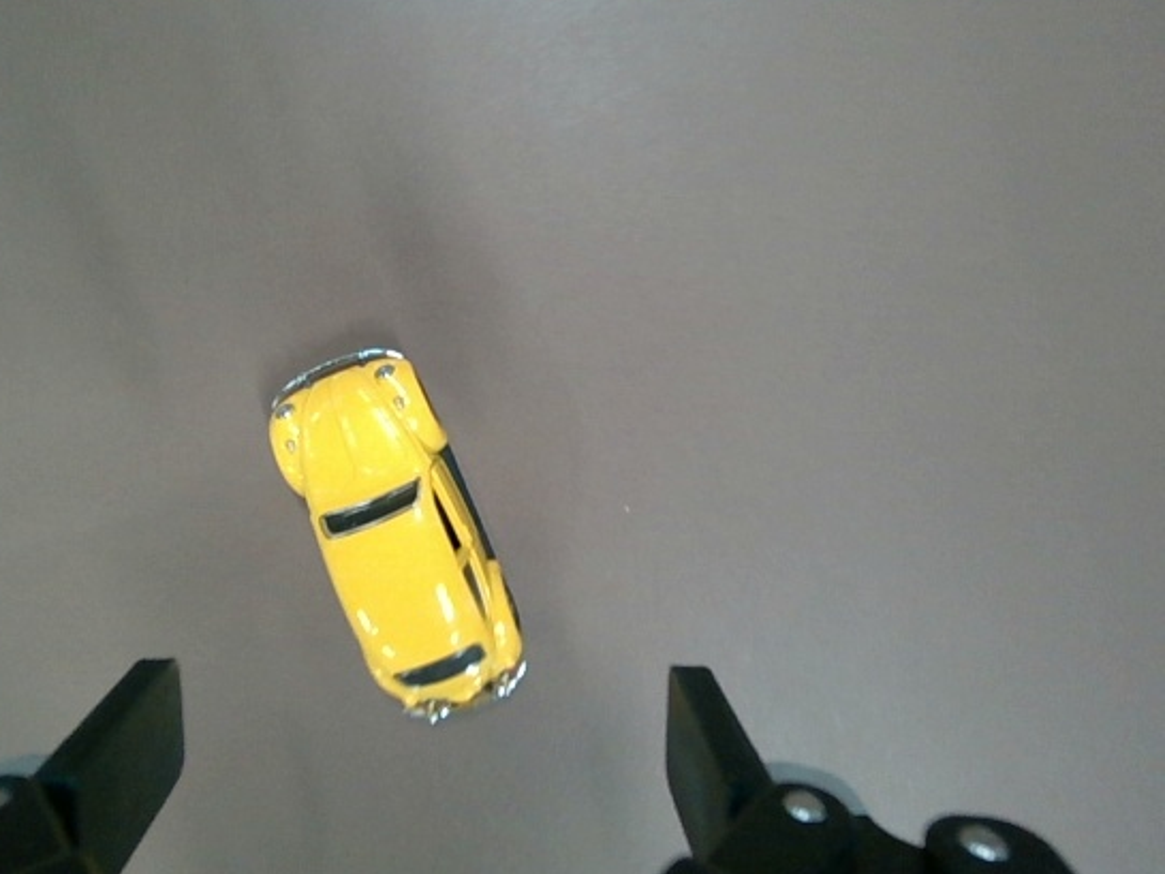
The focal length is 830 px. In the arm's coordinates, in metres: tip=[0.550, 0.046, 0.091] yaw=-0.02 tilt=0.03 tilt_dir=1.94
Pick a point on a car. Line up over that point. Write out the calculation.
Car: pixel (398, 533)
Spot straight below the gripper: (446, 584)
Offset right in the picture ≈ -0.012 m
Offset up in the picture ≈ 0.015 m
Picture right, in the arm's axes = (cos(yaw), sin(yaw)) = (cos(-0.02), sin(-0.02)) = (1.000, -0.020)
Picture up, in the arm's axes = (-sin(yaw), cos(yaw)) = (0.020, 1.000)
Move = offset right × picture right + offset up × picture up = -0.012 × (1.000, -0.020) + 0.015 × (0.020, 1.000) = (-0.012, 0.015) m
Target = tip + move = (0.550, 0.046) + (-0.012, 0.015) = (0.538, 0.061) m
Distance to move = √((-0.012)² + 0.015²) = 0.019 m
Lined up to begin with (within 0.02 m)? 0.019 < 0.02, so yes
